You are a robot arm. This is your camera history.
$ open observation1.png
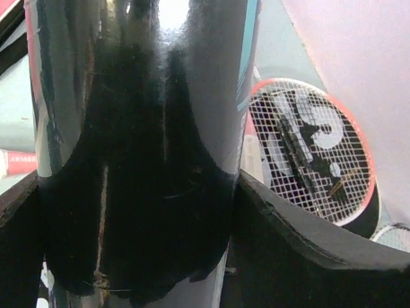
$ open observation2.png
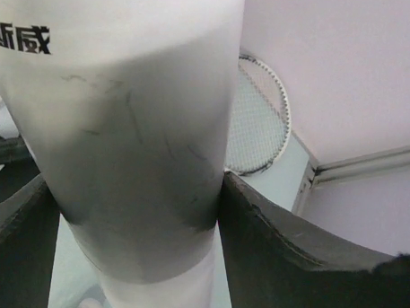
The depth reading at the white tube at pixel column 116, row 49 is 6.6 centimetres.
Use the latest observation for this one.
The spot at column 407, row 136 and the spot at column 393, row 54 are 16.2 centimetres apart.
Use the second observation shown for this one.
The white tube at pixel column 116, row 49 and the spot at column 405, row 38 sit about 62.6 centimetres from each other.
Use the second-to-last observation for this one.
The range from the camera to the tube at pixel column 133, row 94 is 8.8 centimetres.
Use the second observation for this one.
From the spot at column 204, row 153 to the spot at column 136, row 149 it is 2.1 centimetres.
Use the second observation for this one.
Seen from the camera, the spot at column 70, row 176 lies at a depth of 9.4 centimetres.
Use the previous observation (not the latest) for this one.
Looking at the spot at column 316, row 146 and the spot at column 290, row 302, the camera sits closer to the spot at column 290, row 302.
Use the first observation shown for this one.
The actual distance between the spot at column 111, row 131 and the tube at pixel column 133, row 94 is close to 1.1 centimetres.
